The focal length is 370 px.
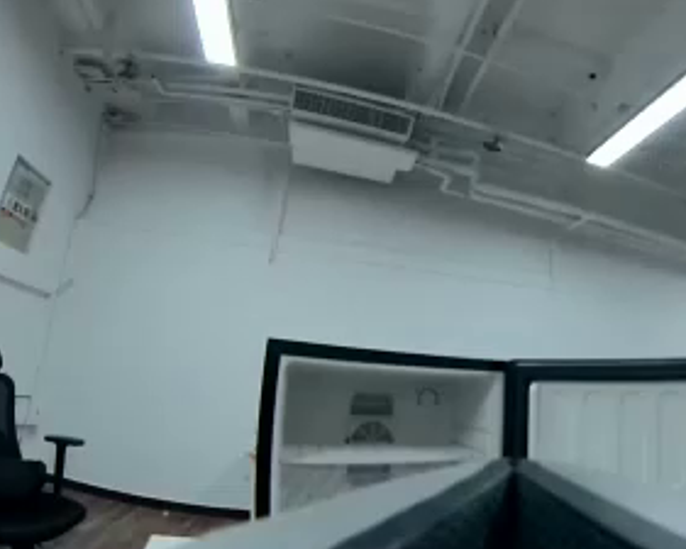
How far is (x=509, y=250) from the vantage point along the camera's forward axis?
328.0cm

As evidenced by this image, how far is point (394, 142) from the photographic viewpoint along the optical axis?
2769 millimetres

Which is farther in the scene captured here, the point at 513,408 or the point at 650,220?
the point at 650,220

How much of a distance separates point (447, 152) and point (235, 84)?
1780mm

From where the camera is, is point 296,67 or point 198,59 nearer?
point 198,59

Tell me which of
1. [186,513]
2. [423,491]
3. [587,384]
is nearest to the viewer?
[423,491]

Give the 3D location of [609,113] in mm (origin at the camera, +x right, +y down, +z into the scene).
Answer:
(2232, -1515, 2530)

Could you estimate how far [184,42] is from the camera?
2603 mm

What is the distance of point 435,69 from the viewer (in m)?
2.52

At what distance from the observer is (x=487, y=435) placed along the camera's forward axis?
61.1 cm

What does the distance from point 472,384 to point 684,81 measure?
216.7 cm

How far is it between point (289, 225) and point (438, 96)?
159.9 cm

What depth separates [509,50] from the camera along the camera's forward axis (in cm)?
235.4

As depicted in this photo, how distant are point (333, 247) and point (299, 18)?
5.827ft

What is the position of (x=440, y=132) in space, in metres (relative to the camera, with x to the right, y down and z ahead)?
(0.767, -1.221, 2.977)

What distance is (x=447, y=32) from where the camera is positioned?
2267 millimetres

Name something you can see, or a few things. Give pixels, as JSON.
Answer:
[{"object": "white shelf", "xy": [374, 455]}]

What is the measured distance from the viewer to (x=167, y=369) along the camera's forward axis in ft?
9.70
